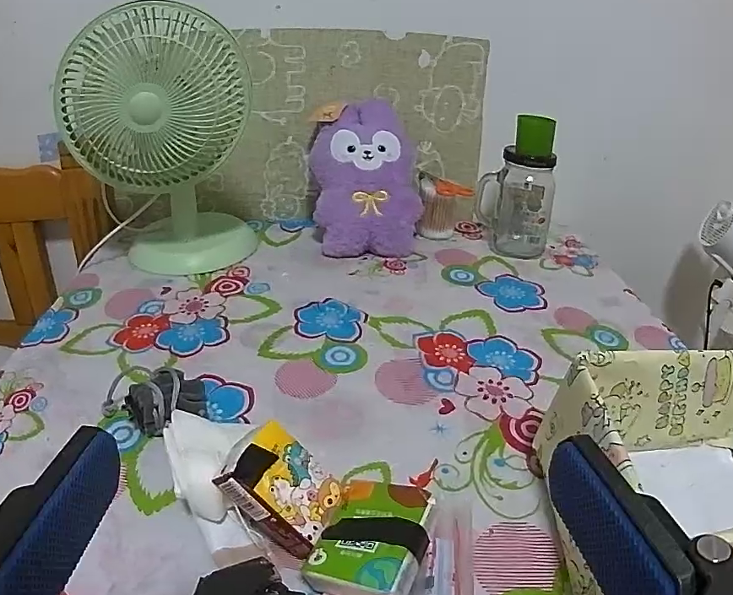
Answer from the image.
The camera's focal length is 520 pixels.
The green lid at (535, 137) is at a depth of 61.6 cm.
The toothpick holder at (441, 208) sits 70.4 cm from the camera.
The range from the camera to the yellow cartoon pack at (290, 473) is 28.5 cm.
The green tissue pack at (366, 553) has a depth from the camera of 24.6 cm.
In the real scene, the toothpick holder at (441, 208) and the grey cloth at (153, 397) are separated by 47.9 cm, point to point.
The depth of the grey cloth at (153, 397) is 35.0 cm.
